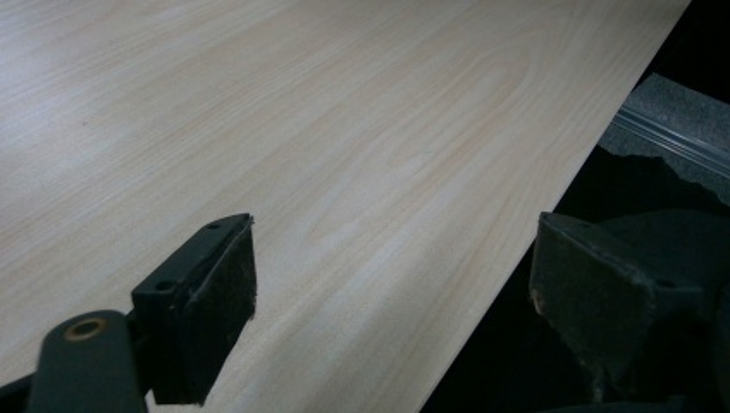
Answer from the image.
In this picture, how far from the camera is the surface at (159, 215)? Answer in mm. 145 mm
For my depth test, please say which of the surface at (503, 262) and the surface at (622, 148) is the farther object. the surface at (622, 148)
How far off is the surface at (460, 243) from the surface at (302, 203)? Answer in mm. 65 mm
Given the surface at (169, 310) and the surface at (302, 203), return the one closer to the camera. the surface at (169, 310)
